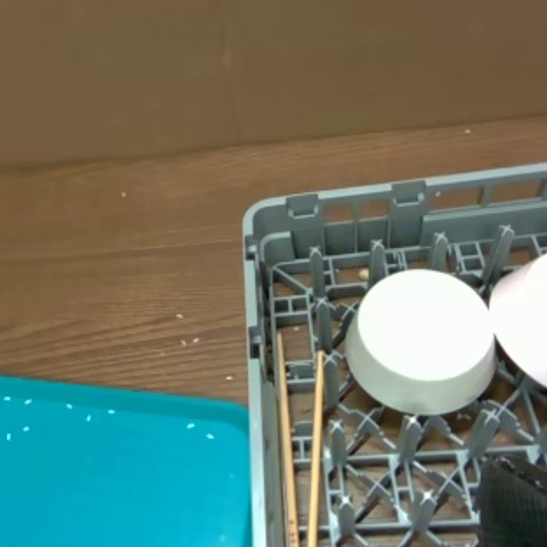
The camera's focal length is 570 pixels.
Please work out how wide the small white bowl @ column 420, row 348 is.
approx. 4.2in

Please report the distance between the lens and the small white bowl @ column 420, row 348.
approx. 16.6in

